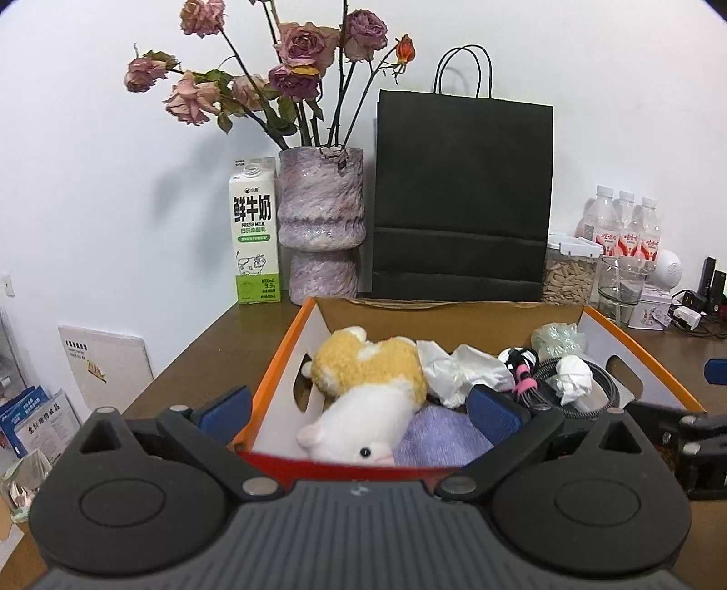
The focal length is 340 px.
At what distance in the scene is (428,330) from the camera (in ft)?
1.218

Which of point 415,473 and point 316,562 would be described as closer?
point 316,562

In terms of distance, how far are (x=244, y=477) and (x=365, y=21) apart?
44.8 centimetres

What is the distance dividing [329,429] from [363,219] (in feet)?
1.164

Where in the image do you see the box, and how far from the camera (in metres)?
(282,359), 0.243 metres

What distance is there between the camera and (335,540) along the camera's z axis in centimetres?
4.5

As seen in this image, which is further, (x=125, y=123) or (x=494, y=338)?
(x=125, y=123)

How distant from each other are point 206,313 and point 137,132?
0.438 m

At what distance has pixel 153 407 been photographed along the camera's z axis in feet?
0.924

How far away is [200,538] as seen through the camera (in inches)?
1.59

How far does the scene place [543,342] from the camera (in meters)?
0.328

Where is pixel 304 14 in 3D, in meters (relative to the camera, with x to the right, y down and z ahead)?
(-0.100, -0.518, 0.436)

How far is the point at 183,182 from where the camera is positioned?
0.579 metres

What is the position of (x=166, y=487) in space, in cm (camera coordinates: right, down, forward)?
(-3.8, 3.6, 5.1)

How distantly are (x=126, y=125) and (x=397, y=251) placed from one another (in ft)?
2.157

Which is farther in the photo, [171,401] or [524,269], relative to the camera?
[524,269]

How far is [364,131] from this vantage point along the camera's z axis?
0.515 m

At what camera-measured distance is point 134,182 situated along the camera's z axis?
1.925 feet
